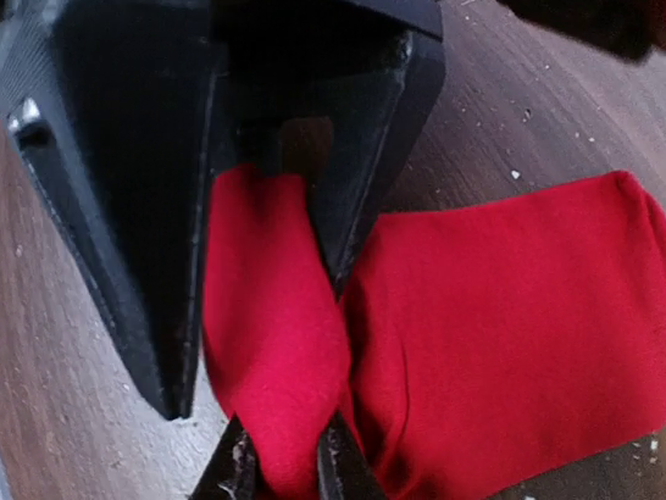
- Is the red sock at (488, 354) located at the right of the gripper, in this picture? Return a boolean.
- true
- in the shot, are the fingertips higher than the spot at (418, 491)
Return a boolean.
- true
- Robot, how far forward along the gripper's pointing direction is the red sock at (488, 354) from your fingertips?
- 0.4 inches
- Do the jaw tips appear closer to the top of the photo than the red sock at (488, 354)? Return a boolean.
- false
